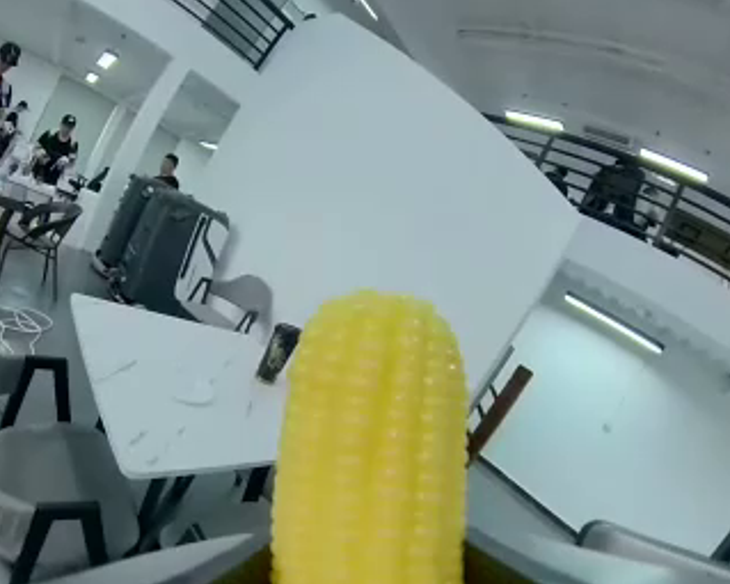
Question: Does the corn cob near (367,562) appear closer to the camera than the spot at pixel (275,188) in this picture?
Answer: Yes.

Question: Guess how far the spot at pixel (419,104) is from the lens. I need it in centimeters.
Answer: From the viewpoint of this photo, the spot at pixel (419,104) is 242.4 cm away.

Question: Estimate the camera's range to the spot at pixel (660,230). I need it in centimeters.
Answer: The distance from the camera to the spot at pixel (660,230) is 265.9 cm.

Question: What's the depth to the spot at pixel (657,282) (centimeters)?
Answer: The spot at pixel (657,282) appears at a camera distance of 247.4 cm.

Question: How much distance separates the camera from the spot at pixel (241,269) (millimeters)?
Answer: The camera is separated from the spot at pixel (241,269) by 2927 mm.

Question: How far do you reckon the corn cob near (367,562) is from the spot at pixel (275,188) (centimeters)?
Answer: The distance from the corn cob near (367,562) to the spot at pixel (275,188) is 318.1 cm.

